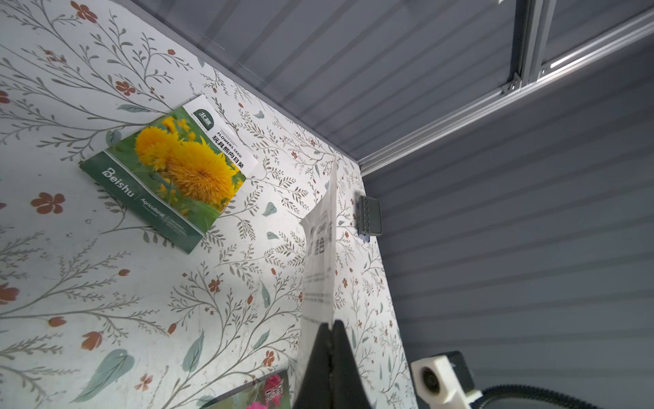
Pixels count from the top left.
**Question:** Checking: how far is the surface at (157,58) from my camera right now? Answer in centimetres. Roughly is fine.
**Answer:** Its depth is about 28 centimetres.

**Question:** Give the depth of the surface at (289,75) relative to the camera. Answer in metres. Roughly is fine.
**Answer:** I'd estimate 0.44 metres.

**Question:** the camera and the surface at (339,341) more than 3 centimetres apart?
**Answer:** yes

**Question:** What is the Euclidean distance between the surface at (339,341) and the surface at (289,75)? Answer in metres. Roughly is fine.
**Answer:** My estimate is 0.46 metres.

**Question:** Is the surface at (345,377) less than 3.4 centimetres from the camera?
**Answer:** no

